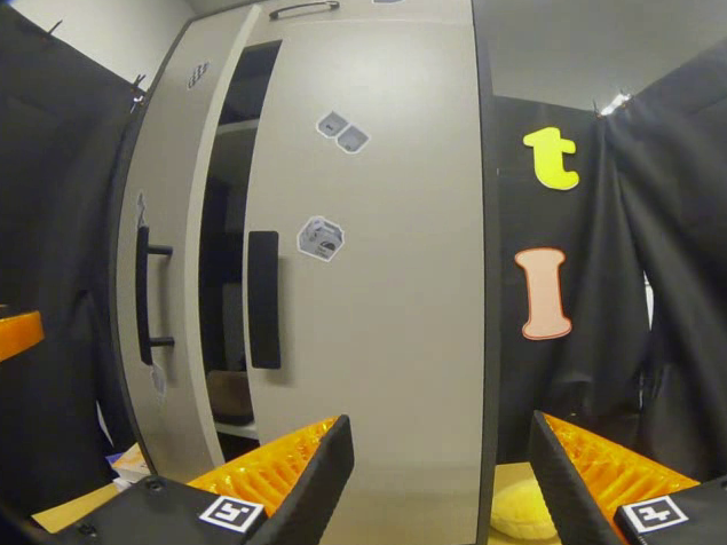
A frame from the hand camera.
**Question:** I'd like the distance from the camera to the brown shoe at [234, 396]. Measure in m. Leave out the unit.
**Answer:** 0.441

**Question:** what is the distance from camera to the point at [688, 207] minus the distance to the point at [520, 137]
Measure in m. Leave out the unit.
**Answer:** -0.437

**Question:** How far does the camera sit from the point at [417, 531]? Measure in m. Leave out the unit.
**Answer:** 0.354

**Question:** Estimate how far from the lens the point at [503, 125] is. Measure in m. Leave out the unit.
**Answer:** 1.128

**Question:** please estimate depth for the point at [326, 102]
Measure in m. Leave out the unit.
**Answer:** 0.349

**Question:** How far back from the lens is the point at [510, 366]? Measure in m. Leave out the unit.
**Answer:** 0.998

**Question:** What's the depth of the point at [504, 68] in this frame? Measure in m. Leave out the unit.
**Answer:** 1.095

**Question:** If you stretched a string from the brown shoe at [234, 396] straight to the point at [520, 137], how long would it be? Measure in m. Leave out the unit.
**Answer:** 1.213

